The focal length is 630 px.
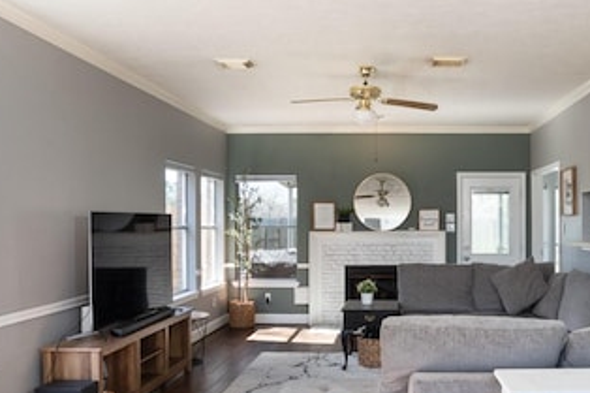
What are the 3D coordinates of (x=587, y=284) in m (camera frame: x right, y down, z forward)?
(2.24, 0.67, 4.50)

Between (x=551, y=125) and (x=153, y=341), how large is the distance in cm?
463

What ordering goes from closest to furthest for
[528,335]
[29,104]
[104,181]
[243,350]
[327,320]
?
1. [528,335]
2. [29,104]
3. [104,181]
4. [243,350]
5. [327,320]

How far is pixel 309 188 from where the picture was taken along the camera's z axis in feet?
26.0

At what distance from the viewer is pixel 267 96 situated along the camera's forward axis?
20.5 feet

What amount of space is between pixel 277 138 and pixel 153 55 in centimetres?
330

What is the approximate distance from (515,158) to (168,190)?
13.6 feet

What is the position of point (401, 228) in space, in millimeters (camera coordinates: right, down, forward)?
(1347, 405, 7762)

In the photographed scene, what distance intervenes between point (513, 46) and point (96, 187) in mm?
3110

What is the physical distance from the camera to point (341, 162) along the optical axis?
311 inches

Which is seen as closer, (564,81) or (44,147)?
(44,147)

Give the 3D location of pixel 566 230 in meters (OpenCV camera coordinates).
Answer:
(2.70, 0.33, 5.90)

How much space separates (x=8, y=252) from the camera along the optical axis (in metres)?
3.77

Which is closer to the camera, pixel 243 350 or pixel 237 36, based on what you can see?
pixel 237 36

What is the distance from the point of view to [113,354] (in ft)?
14.8

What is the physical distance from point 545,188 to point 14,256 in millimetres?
5600

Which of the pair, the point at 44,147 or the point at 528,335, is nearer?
the point at 528,335

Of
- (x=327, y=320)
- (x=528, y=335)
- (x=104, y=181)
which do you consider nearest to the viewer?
(x=528, y=335)

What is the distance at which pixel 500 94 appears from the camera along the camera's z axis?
19.1ft

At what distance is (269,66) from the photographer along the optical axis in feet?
16.6

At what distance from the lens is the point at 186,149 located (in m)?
6.80

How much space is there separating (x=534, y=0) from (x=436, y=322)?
78.9 inches

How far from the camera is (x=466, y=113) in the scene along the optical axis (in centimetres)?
683
